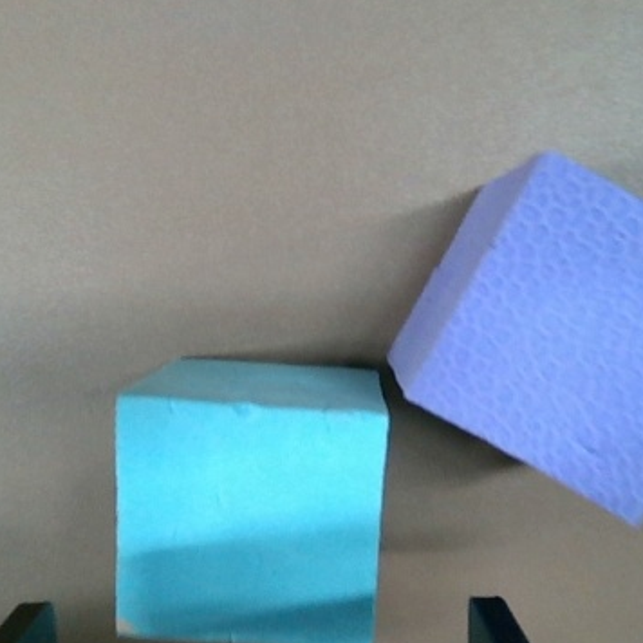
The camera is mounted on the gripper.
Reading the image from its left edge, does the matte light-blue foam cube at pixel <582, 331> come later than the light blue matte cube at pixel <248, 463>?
Yes
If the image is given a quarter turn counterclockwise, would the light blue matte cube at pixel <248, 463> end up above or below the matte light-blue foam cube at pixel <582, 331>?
Below
